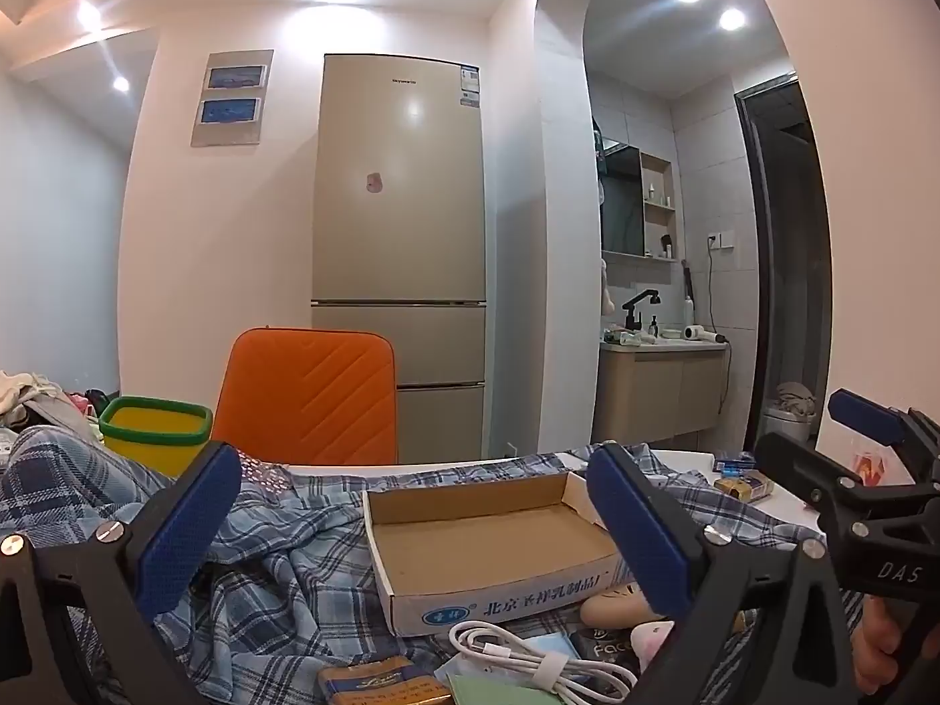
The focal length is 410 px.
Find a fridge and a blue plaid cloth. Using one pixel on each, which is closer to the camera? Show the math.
Fridge: pixel (399, 266), depth ≈ 118.5 cm
Blue plaid cloth: pixel (280, 604), depth ≈ 24.6 cm
Compare the depths: 24.6 < 118.5
Closer to the camera: blue plaid cloth
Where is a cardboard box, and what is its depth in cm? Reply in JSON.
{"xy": [496, 552], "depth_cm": 33.6}
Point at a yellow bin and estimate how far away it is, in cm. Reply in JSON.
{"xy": [146, 417], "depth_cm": 43.7}
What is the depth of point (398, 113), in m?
1.16
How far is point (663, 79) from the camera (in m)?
1.75
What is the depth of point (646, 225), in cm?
189.6
